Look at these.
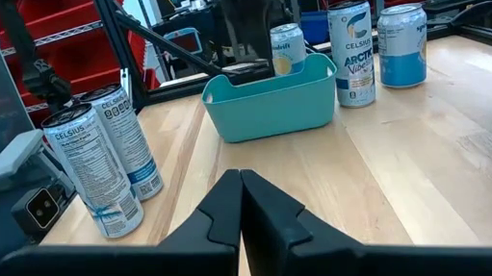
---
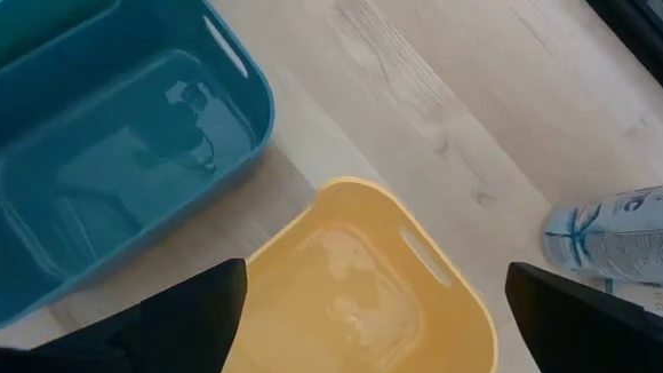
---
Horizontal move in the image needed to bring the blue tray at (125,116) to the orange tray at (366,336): right.
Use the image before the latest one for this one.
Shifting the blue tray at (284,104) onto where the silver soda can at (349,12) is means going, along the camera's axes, 9cm to the right, 13cm up and 2cm back.
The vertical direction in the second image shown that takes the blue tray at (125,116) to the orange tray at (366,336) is down.
